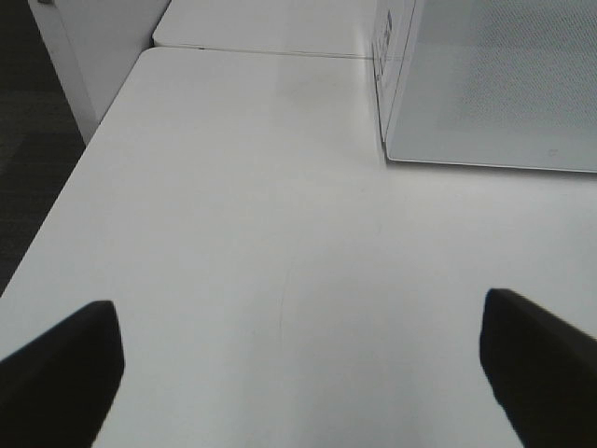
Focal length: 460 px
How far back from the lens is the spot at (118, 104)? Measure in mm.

590 millimeters

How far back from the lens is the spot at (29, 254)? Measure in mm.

430 millimeters

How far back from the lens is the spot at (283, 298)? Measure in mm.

402 millimeters

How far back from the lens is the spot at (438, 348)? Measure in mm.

374 millimeters

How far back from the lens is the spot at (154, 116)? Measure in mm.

575 millimeters

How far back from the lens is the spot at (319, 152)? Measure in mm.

534 millimeters

